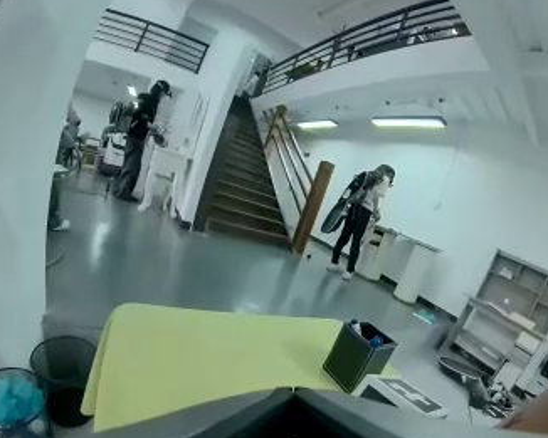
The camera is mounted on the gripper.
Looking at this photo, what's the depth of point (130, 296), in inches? 43.5 in.
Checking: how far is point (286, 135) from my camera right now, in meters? 4.165 m.
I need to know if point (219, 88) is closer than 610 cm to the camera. Yes.
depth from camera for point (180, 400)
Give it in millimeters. 283 mm.
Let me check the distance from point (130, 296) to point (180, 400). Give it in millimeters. 1005 mm.
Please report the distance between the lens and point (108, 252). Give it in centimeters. 144.4 cm.
